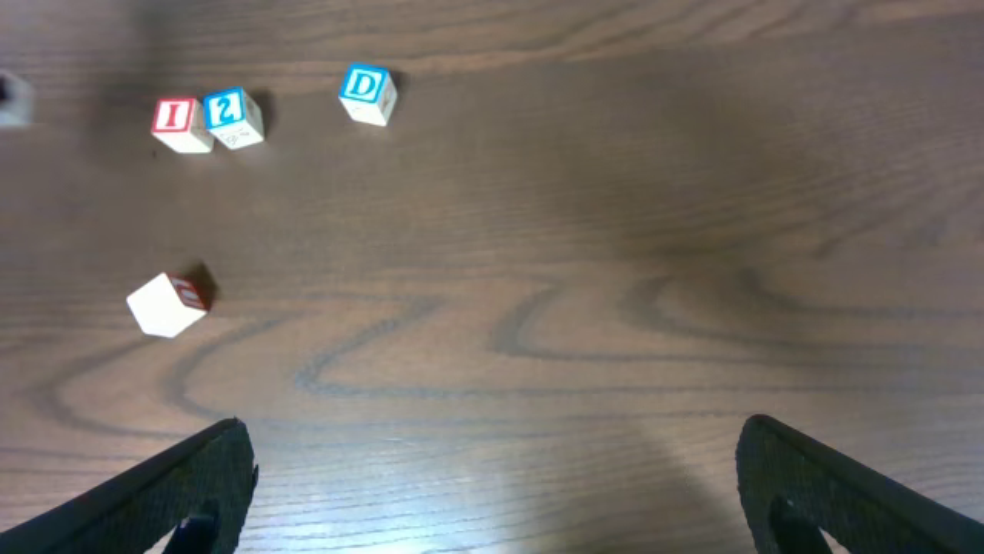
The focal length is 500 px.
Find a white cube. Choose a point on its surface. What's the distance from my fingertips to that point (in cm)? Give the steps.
Where the fingertips would meet: at (486, 457), depth ≈ 9.5 cm
White cube: at (165, 302), depth ≈ 33.6 cm
Forward = object depth - fingertip depth = 33.6 - 9.5 = 24.1 cm
Right of the fingertips ≈ -21.8 cm
Down from the fingertips ≈ -1.6 cm
Total distance = √(forward² + right² + down²) = √(24.1² + (-21.8)² + (-1.6)²) = 32.5 cm
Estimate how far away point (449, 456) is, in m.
0.327
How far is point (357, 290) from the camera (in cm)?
35.8
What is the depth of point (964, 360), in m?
0.318
